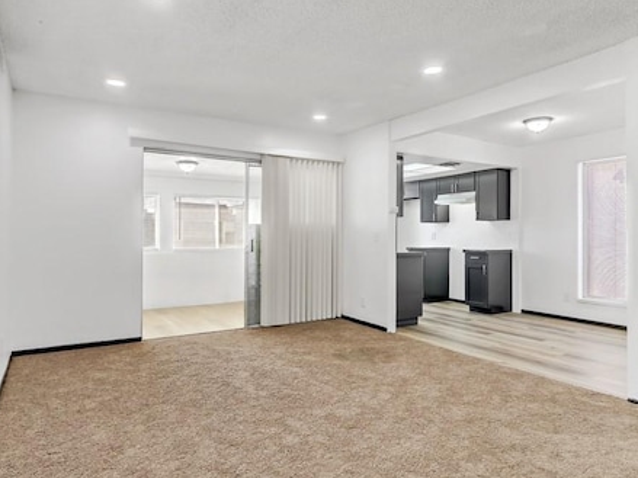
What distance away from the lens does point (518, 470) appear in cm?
216

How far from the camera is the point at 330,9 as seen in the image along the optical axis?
2728 millimetres

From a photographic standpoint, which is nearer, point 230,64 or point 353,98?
point 230,64

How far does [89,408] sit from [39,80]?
292 centimetres

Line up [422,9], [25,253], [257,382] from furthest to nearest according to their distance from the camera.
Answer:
[25,253], [257,382], [422,9]

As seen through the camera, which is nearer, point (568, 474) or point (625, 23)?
point (568, 474)

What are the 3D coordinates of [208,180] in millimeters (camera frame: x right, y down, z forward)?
(-1984, -1044, 7858)

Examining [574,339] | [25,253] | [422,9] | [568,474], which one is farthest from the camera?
[574,339]

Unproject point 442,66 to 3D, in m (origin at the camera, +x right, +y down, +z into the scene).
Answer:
(1.01, -1.43, 3.63)

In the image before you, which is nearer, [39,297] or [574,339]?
[39,297]

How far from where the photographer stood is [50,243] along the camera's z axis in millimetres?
4307

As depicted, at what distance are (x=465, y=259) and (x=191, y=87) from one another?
492 cm

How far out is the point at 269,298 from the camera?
557 cm

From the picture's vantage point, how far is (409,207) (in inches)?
348

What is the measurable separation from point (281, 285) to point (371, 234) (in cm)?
133

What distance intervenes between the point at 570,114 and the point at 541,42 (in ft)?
6.47

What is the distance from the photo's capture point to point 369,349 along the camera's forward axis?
177 inches

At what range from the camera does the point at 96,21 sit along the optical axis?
2841mm

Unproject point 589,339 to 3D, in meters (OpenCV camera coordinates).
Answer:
(3.05, 1.13, 5.02)

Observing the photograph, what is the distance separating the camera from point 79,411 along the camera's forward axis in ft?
9.31

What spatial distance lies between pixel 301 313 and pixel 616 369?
135 inches

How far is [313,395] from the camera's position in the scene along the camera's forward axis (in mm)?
3168

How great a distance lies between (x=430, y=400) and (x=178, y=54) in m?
3.18
